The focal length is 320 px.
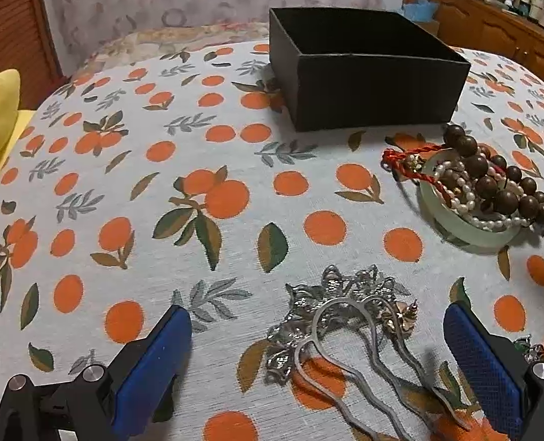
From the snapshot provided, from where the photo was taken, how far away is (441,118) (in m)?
0.208

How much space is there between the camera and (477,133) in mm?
209

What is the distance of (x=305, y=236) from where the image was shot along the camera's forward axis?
0.153 metres

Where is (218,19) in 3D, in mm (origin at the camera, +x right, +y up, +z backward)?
(-392, 1285, -1715)

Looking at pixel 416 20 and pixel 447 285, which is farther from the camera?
pixel 416 20

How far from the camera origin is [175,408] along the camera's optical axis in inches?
4.08

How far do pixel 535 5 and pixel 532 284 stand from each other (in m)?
1.962

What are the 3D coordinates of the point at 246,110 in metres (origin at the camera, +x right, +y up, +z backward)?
(-0.021, 0.082, -0.225)

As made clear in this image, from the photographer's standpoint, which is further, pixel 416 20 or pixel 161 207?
pixel 416 20

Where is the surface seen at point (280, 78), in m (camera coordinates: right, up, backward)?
(0.004, 0.113, -0.234)

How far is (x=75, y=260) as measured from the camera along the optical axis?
0.482 ft

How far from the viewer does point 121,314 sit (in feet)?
0.424

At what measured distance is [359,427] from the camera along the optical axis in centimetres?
9.6

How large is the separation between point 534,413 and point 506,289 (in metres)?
0.106

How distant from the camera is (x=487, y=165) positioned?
0.144m

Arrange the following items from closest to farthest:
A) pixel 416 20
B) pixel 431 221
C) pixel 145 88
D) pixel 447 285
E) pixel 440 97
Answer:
pixel 447 285 → pixel 431 221 → pixel 440 97 → pixel 145 88 → pixel 416 20

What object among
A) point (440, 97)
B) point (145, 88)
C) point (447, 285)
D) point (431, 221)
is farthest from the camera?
point (145, 88)

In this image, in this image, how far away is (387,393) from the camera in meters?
0.104

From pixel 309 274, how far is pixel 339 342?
0.113 ft

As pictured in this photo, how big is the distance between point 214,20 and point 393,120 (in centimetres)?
199.2

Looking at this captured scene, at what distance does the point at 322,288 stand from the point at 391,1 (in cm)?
241.0

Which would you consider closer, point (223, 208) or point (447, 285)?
point (447, 285)

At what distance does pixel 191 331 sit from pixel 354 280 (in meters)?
0.073
